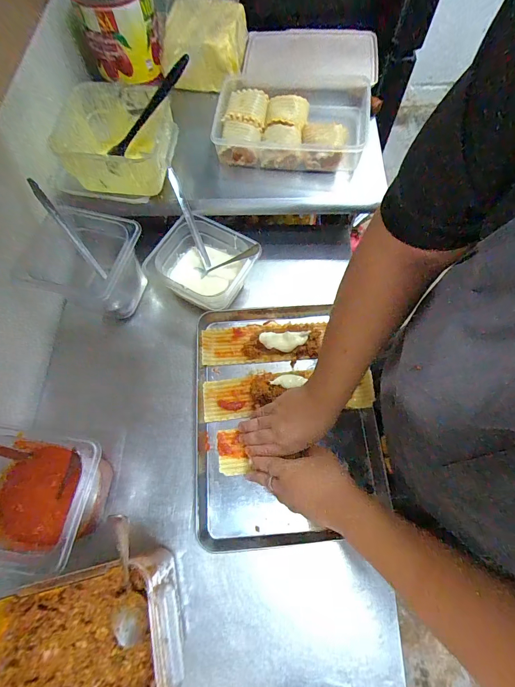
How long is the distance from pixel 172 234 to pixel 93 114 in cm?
25.1

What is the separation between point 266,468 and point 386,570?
19.7cm

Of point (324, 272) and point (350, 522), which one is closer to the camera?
point (350, 522)

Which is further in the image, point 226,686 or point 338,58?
point 338,58

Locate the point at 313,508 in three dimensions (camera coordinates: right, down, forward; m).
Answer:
(0.072, 0.210, 0.415)

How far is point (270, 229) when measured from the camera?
717 millimetres

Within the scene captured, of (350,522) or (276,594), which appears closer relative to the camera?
(350,522)

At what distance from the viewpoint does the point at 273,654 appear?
45.6 cm

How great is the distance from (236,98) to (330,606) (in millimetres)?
900

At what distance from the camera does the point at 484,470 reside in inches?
9.64

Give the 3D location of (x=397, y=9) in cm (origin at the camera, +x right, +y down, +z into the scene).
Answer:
(30.5, -72.7, 70.9)

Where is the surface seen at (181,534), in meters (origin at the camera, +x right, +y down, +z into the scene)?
(-0.119, 0.300, 0.512)

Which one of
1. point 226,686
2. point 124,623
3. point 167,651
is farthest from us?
point 226,686

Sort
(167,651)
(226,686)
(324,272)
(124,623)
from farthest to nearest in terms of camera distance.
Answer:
(324,272), (226,686), (124,623), (167,651)

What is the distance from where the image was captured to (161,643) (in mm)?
334

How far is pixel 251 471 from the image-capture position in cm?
51.6

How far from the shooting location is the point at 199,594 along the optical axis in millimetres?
480

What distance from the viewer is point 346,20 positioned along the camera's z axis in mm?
713

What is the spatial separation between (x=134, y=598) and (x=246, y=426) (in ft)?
0.847

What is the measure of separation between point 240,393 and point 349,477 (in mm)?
248

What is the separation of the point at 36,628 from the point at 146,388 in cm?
33.7

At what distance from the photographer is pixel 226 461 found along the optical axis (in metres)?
0.547

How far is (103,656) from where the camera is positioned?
0.364 metres
